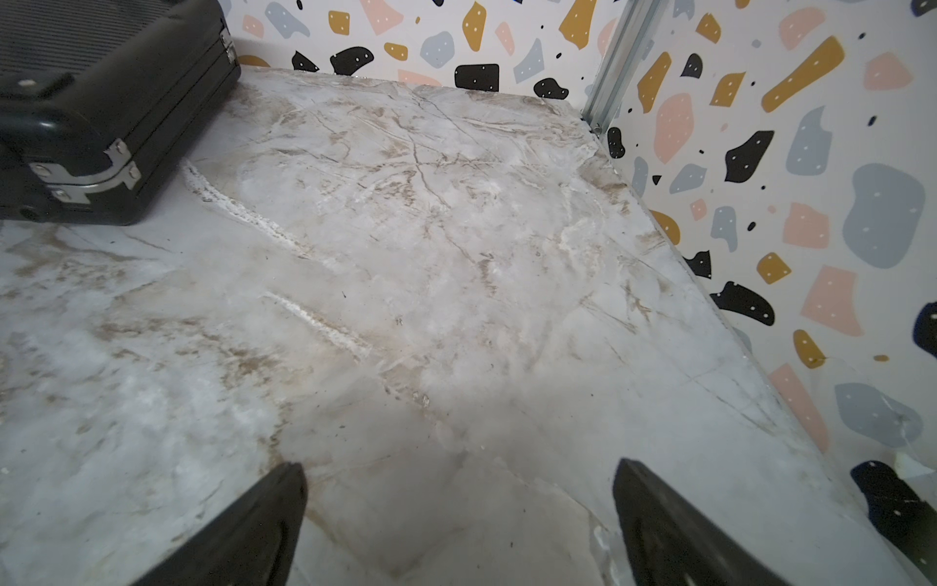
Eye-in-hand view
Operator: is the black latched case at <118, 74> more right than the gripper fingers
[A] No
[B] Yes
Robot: A
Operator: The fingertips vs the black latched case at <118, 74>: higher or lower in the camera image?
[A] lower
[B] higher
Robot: A
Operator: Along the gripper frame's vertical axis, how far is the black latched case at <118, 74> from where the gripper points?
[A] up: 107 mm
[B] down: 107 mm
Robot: A
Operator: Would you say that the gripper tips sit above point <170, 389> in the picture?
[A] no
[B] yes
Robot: A
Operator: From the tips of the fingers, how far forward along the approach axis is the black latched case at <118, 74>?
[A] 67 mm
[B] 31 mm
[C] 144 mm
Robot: C
